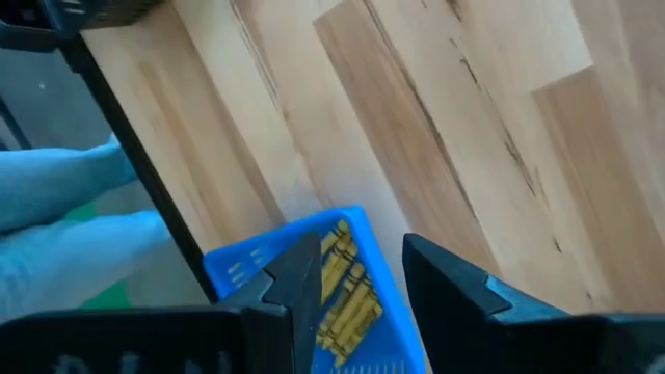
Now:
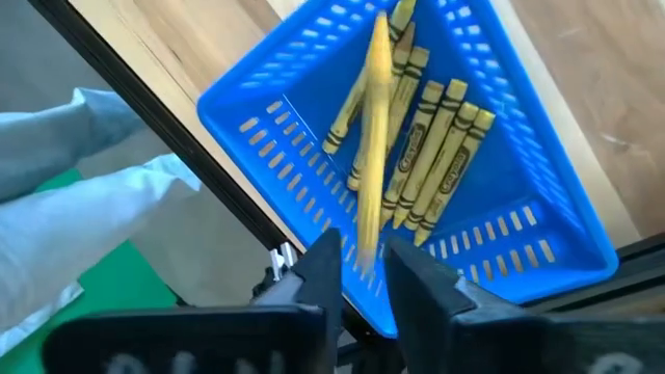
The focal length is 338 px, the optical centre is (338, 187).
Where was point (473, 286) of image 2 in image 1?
on the gripper
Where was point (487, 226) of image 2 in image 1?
[384, 366]
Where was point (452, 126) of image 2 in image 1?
[367, 294]
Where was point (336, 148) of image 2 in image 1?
hidden
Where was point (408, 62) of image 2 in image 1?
[345, 249]
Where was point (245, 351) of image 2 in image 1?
on the gripper
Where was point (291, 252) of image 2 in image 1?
hidden
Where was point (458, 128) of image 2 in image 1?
[371, 297]
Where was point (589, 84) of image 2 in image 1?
hidden
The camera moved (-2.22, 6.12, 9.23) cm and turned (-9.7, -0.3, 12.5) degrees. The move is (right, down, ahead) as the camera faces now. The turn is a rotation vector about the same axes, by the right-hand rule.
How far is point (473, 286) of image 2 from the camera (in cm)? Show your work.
Same point in image 1: it moves with the camera, so can't triangulate
Depth ≈ 7.0 cm
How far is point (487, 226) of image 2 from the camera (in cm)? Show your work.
Same point in image 1: (384, 366)
Lens distortion: small
With the camera's turn undone = (384, 366) rotated by (9.7, 0.3, -12.5) degrees = (412, 286)
Disparity in x = 412 − 487 = -75 px
Pixels from centre = 412 − 338 = 74 px
Depth = (focal length × move right − pixels from centre × move ahead) ÷ disparity = (338 × (-2.22) − 74 × 9.23) ÷ (-75) = (-750.36 − 683.02) ÷ (-75) = -1433.38 ÷ (-75) = 19.1 cm
